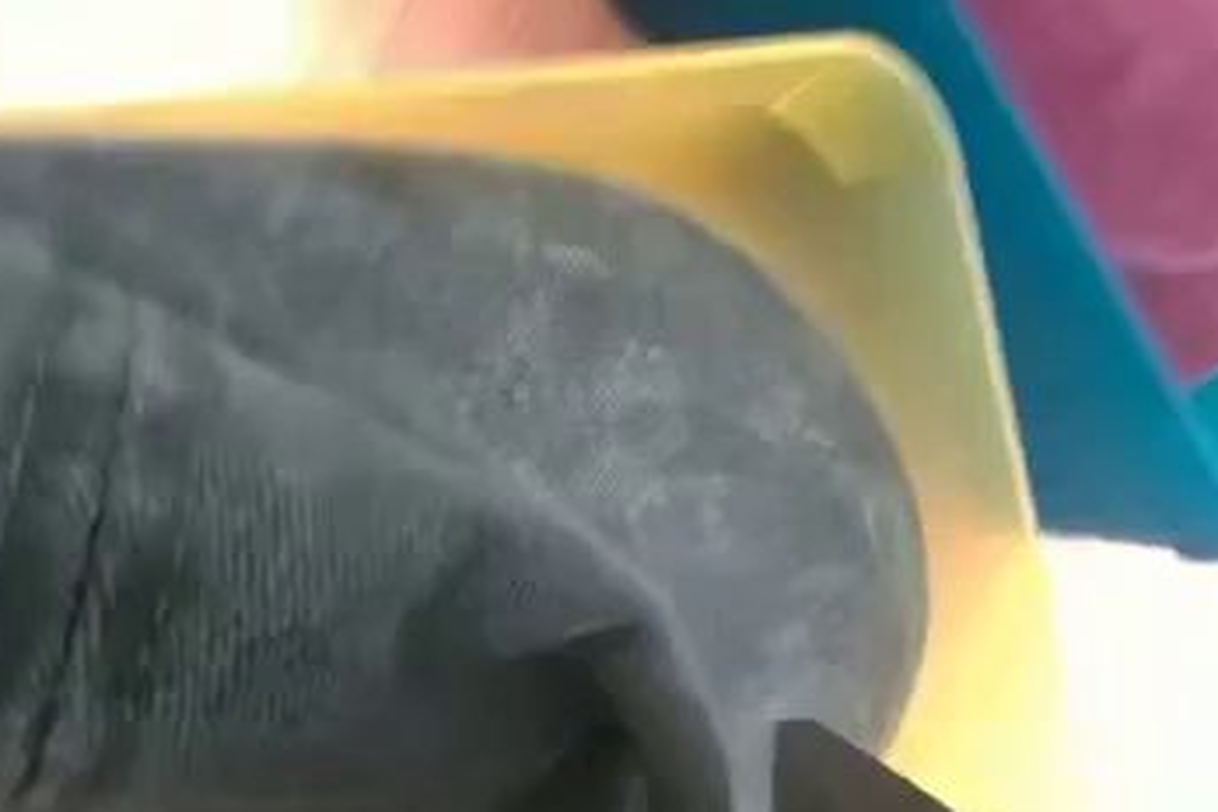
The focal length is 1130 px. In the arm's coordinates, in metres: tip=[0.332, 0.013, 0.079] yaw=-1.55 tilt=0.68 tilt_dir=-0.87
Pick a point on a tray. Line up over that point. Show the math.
Tray: pixel (901, 183)
Going straight down, the gripper lands at: (719, 765)
Gap right in the picture ≈ 0.050 m
Gap up in the picture ≈ 0.076 m
Picture right, in the arm's axes = (cos(yaw), sin(yaw)) = (cos(-1.55), sin(-1.55)) = (0.021, -1.000)
Picture up, in the arm's axes = (-sin(yaw), cos(yaw)) = (1.000, 0.021)
Move = gap right × picture right + gap up × picture up = 0.050 × (0.021, -1.000) + 0.076 × (1.000, 0.021) = (0.077, -0.048) m
Target = tip + move = (0.332, 0.013) + (0.077, -0.048) = (0.409, -0.035) m
Distance to move = √(0.077² + (-0.048)²) = 0.091 m
Already lined up (within 0.02 m)? 0.091 ≥ 0.02, so no
